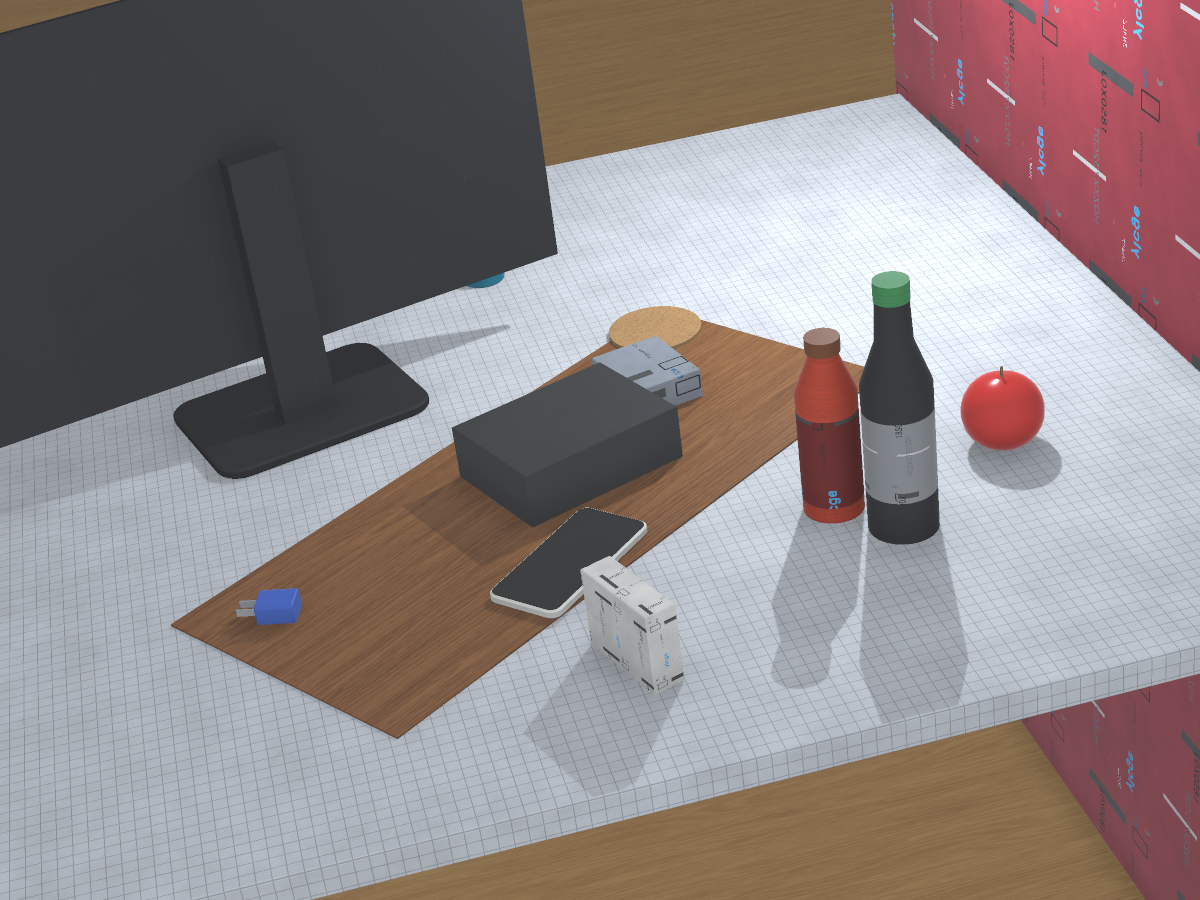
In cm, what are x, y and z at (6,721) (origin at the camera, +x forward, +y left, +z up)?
(169.9, 47.5, -21.7)

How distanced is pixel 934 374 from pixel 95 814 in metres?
0.878

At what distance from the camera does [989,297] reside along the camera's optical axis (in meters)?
2.119

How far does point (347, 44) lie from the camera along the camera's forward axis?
6.390 feet

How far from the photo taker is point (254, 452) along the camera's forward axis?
2.006 meters

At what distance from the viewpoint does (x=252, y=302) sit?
78.57 inches

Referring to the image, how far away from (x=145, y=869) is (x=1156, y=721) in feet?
3.811

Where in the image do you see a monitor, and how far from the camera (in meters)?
[253,206], 1.937 meters

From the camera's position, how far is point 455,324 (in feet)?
7.247

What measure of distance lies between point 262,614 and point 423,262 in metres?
0.465

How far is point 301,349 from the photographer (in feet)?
6.632

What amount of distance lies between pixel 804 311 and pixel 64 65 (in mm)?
762

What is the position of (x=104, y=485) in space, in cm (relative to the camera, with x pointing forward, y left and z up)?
(200.7, 46.9, -3.4)

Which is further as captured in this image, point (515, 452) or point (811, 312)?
point (811, 312)

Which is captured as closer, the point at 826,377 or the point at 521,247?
the point at 826,377

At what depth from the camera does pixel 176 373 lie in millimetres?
1997

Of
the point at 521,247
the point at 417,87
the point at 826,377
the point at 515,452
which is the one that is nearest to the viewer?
the point at 826,377

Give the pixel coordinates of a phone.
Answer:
[562, 560]

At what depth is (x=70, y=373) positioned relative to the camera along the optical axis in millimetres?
1944
